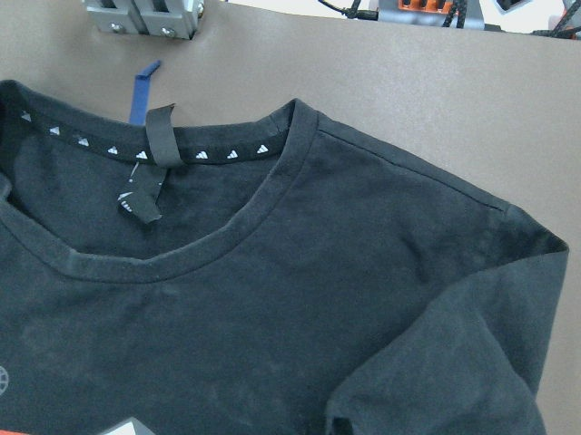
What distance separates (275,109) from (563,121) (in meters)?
0.189

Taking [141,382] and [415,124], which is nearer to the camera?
[141,382]

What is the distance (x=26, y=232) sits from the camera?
9.83 inches

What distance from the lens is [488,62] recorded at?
0.282 meters

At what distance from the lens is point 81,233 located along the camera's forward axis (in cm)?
25.4

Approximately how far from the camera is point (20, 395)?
0.236 meters

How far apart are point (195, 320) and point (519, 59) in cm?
27.1

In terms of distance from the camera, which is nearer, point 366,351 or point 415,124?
point 366,351

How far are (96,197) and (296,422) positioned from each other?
0.586ft

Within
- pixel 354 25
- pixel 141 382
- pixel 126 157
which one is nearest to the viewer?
pixel 141 382

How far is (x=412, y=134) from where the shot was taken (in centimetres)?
27.1

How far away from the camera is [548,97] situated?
0.910 ft

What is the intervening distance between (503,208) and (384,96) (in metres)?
0.103

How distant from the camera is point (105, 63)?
276 millimetres

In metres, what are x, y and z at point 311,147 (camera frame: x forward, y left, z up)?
(0.260, -0.012, 0.043)

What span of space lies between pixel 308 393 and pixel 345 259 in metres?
0.080

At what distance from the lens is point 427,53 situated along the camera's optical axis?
282 millimetres

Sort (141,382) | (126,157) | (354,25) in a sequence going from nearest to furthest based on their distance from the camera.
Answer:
(141,382) → (126,157) → (354,25)

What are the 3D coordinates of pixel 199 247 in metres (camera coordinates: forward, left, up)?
(0.249, 0.055, -0.019)

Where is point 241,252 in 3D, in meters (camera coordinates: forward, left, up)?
(0.252, 0.030, -0.022)

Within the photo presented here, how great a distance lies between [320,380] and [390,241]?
91 millimetres

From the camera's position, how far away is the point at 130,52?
277mm
